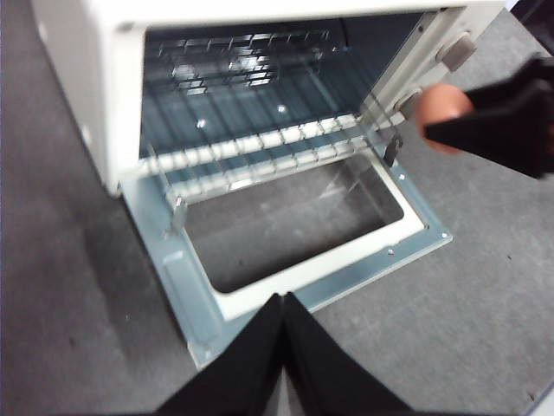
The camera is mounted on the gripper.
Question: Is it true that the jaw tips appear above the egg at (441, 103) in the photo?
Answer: no

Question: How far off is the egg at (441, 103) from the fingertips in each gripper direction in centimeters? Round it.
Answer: right 11; up 4; forward 19

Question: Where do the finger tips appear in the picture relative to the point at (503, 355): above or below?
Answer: above

